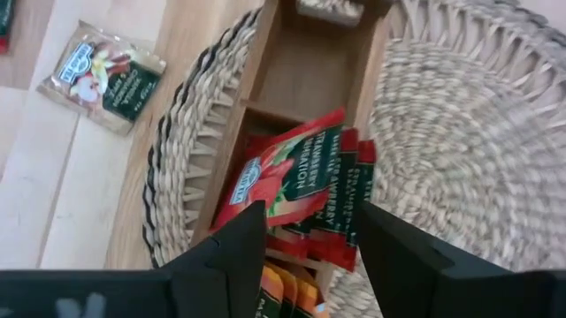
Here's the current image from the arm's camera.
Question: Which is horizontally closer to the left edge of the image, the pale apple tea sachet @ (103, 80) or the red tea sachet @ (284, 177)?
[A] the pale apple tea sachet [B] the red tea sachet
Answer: A

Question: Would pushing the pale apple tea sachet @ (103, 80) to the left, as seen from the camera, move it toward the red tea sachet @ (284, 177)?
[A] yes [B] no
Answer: B

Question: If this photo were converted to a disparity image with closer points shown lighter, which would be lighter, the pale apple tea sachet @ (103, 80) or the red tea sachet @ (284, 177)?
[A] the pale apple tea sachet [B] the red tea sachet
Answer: B

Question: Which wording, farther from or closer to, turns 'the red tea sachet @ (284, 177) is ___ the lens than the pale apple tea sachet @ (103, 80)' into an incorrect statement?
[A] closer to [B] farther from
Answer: B

